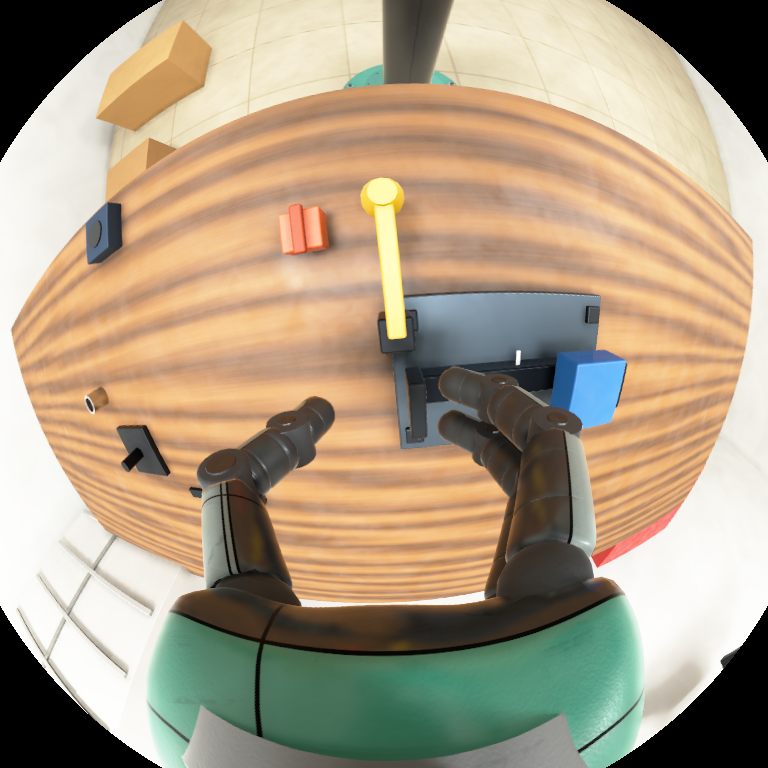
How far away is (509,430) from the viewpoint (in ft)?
0.273

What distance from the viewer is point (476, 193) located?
0.596ft

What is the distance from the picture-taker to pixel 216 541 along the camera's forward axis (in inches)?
1.87

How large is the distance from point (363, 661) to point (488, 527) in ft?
1.361

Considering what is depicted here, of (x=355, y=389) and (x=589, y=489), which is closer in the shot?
(x=589, y=489)

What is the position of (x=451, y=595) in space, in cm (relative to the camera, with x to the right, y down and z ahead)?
(15.3, 48.0, 46.1)

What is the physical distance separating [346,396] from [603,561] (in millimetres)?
1311

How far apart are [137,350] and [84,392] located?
239 millimetres

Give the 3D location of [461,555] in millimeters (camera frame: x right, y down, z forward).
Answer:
(133, 294, 380)

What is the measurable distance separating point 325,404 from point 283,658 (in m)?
0.107

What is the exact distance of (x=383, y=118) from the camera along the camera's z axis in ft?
0.501

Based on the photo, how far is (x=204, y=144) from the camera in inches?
5.85

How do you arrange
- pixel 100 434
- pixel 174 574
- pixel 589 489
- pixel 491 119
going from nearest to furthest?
pixel 589 489 → pixel 491 119 → pixel 100 434 → pixel 174 574

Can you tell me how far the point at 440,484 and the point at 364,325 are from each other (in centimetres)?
20.9

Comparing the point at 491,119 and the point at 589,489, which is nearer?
the point at 589,489

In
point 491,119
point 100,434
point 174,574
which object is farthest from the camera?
point 174,574

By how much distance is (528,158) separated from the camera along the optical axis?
0.161m

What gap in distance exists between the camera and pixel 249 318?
0.228 m

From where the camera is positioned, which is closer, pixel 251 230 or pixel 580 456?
pixel 580 456

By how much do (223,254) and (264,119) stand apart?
14.6 cm

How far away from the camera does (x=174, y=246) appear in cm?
19.3

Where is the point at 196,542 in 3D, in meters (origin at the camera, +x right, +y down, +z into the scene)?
(-0.403, 0.341, 0.403)

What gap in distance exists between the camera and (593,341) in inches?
8.55
